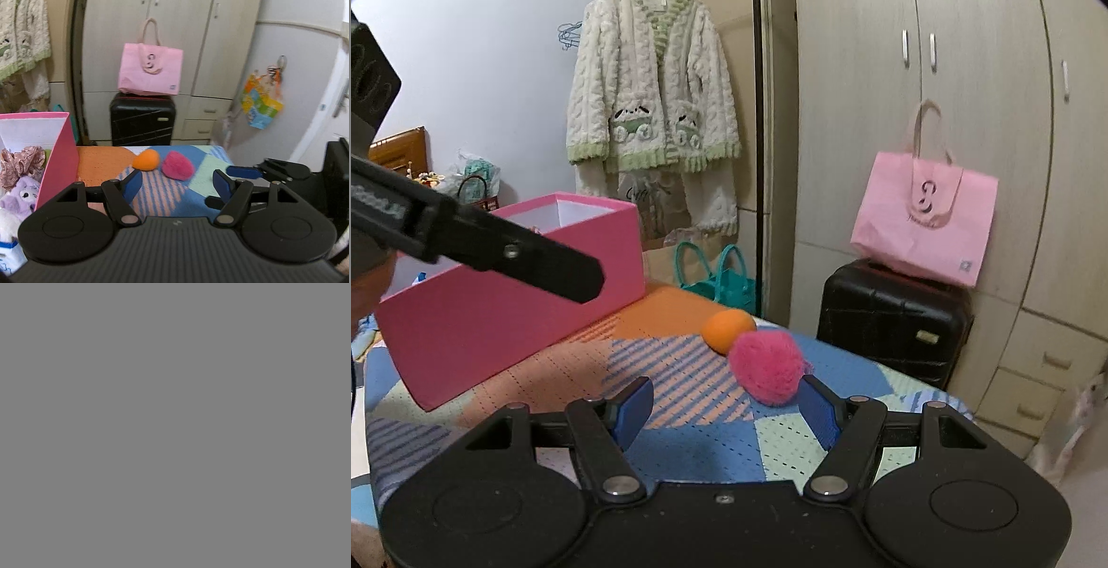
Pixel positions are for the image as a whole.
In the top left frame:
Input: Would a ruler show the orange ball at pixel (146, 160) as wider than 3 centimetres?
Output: Yep.
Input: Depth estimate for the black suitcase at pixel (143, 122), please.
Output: 82.1 centimetres.
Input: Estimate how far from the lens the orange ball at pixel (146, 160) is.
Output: 29.1 centimetres.
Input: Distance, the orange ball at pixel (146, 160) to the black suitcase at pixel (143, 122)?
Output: 55.4 centimetres.
